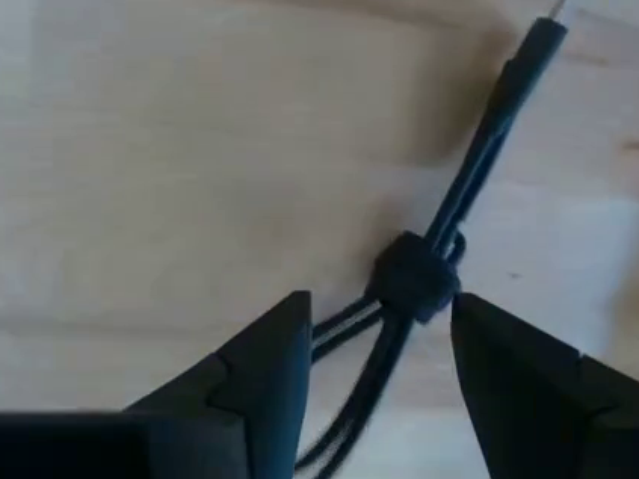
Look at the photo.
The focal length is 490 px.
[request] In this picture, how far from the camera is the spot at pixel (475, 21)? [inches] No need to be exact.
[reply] roughly 5 inches
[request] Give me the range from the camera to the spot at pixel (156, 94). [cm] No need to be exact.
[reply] roughly 11 centimeters
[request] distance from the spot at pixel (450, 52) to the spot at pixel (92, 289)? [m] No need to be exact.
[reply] roughly 0.10 meters
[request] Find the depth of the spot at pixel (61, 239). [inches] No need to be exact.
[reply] roughly 4 inches
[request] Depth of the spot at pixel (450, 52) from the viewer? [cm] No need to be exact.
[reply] roughly 12 centimeters
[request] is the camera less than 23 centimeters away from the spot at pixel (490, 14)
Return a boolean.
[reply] true
